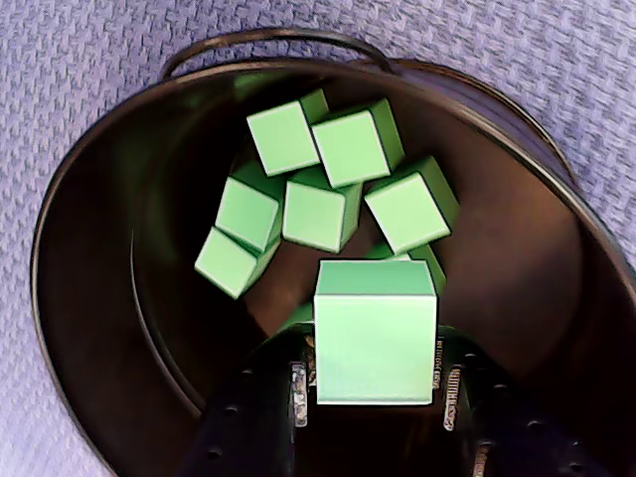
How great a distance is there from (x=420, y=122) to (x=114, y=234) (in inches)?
4.73

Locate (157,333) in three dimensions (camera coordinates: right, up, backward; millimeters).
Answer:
(-85, -42, -214)

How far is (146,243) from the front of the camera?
203 mm

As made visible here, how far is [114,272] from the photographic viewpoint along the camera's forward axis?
19.5cm

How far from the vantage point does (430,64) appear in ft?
0.572

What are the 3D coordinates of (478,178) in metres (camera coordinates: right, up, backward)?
(0.043, 0.020, -0.189)

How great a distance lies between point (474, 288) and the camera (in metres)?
0.209

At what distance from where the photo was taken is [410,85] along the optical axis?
0.345 ft

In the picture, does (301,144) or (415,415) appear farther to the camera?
(415,415)

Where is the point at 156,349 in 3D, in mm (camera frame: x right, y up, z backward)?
(-85, -48, -213)

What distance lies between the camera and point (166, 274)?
21.3cm

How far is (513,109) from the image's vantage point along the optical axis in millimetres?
173

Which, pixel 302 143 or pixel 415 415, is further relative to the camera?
pixel 415 415

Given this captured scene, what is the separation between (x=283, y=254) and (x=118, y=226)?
7.1 cm

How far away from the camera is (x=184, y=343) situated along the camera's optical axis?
0.221 meters

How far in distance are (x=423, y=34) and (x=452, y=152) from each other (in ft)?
0.142

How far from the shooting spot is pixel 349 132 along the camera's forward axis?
16.1cm

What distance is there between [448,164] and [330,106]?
0.046 meters

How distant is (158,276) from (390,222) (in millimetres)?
101
